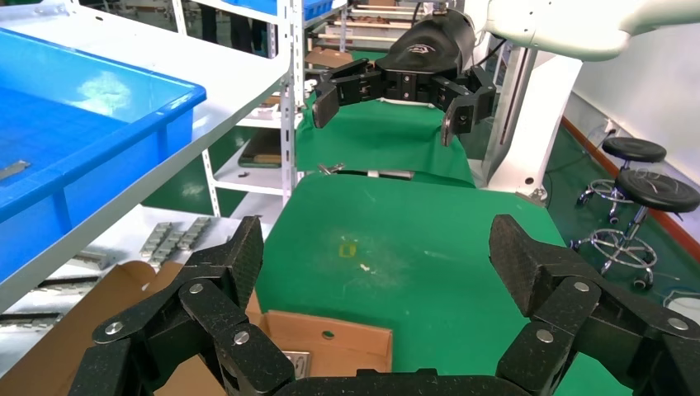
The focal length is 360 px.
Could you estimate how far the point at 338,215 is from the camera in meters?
0.775

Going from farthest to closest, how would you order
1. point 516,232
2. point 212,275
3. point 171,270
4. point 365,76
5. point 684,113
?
point 684,113
point 171,270
point 365,76
point 516,232
point 212,275

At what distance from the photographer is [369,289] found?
1.992 feet

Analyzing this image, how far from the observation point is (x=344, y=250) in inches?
27.06

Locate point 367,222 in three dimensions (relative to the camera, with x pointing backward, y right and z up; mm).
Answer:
(-761, 36, -42)

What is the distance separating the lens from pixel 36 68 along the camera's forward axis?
436 mm

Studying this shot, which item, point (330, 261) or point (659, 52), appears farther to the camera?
point (659, 52)

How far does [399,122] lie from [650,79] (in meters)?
2.142

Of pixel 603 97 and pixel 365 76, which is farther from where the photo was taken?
pixel 603 97

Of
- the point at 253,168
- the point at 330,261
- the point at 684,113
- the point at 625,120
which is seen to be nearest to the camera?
the point at 330,261

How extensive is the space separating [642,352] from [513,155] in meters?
1.871

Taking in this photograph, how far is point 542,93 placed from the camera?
1.610 meters

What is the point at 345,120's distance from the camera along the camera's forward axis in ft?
4.339

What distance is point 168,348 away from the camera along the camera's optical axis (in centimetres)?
9.7

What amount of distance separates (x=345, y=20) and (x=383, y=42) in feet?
0.966

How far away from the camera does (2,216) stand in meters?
0.216

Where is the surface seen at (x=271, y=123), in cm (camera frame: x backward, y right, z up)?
(-147.2, -32.3, 32.5)

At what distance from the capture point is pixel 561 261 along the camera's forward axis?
11.8 cm

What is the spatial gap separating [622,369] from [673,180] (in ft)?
6.836

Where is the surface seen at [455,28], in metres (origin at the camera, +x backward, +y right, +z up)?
(-0.350, 0.102, 0.171)

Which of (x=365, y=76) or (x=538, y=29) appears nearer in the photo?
(x=365, y=76)

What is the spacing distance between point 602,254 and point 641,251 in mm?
193

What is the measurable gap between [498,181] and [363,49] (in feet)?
4.025
